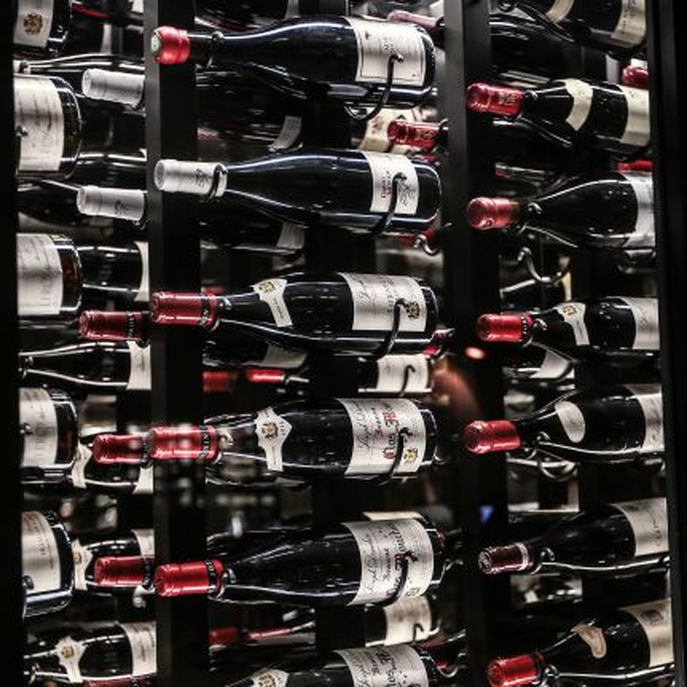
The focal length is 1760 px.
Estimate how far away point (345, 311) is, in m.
1.563
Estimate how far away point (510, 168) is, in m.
1.809
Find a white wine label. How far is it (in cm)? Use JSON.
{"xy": [39, 123], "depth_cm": 142.3}
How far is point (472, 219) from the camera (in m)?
1.621
